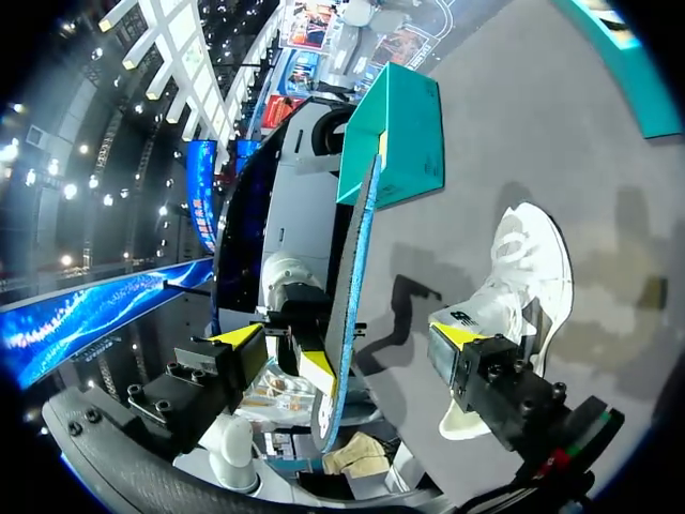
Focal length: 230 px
So how far away from us is the spot at pixel (232, 321) in this picture? Measure in m. Return JSON.
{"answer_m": 2.39}

How far is the spot at pixel (277, 117) from where the picture was taken? Measure in m. Return JSON.
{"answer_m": 5.70}

How far is the spot at pixel (459, 296) from where the picture was taken? Measure in m. Return JSON.
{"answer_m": 0.36}

What's the camera depth reading for the spot at pixel (395, 203)? Measure in m. Return JSON.
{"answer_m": 0.64}

Which is the closer of the two, the spot at pixel (242, 238) or the spot at pixel (401, 243)? Return JSON.
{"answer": "spot at pixel (401, 243)"}

